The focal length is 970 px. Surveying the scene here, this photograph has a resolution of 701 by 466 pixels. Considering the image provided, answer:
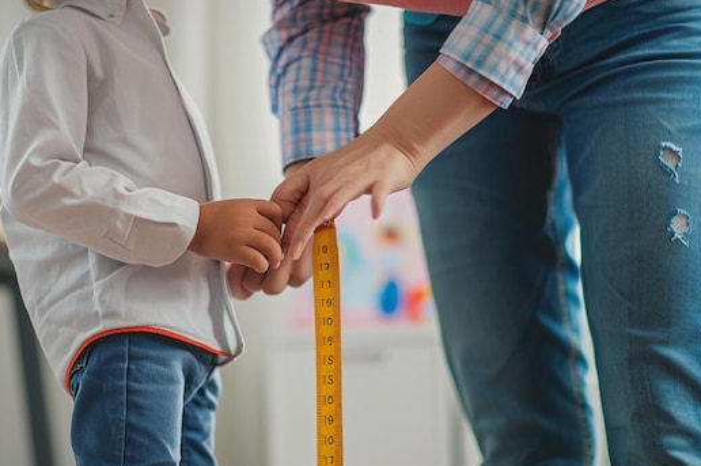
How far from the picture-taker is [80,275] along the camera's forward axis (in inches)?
43.7

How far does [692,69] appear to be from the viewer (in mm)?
1083

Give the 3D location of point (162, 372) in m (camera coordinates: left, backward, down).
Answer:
(0.21, -1.08, 0.16)

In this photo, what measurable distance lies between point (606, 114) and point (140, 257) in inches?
21.7

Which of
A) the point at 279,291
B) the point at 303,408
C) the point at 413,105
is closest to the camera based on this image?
the point at 413,105

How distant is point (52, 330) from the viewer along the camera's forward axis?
3.69ft

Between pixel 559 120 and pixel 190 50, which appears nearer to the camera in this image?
pixel 559 120

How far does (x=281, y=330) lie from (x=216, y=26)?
3.57 ft

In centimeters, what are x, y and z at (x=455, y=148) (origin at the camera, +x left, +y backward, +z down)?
(-15, -136, -12)

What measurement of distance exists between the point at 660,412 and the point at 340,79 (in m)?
0.64

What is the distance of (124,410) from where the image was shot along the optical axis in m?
1.04

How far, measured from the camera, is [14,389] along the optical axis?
3.23 meters

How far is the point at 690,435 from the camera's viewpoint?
1050mm

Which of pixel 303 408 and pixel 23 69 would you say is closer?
pixel 23 69

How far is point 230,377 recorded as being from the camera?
3.15 m

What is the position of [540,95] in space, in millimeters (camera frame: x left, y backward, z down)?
(-238, -1226, -172)

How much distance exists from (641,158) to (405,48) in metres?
0.45

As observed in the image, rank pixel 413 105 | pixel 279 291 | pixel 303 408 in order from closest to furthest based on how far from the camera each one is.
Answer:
pixel 413 105, pixel 279 291, pixel 303 408

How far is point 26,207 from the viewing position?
1.05 m

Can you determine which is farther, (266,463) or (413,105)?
(266,463)

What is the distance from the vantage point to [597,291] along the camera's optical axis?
114cm

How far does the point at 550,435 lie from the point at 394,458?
1.36m

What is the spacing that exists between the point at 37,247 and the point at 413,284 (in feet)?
6.57
